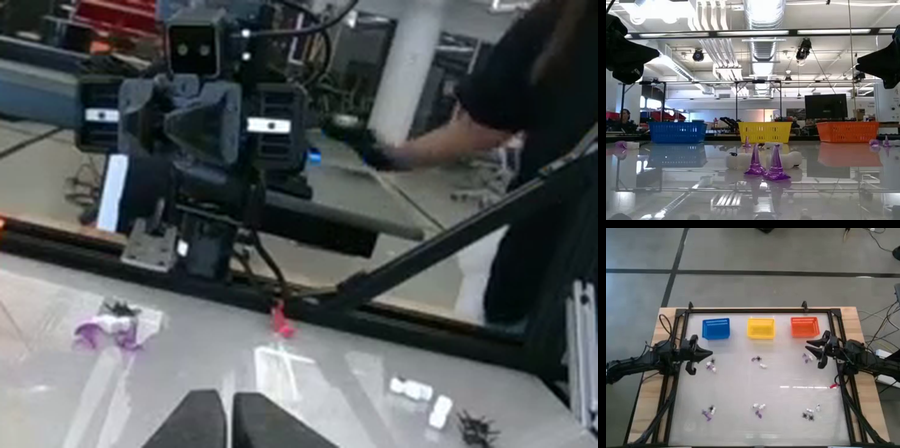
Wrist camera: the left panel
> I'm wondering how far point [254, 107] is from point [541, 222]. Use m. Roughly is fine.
0.40 m
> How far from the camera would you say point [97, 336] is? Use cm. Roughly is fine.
58 cm
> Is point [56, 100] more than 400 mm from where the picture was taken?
yep
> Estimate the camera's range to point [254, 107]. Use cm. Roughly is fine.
59 cm
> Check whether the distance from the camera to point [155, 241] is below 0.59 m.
nope
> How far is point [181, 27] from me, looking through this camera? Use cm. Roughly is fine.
59 cm
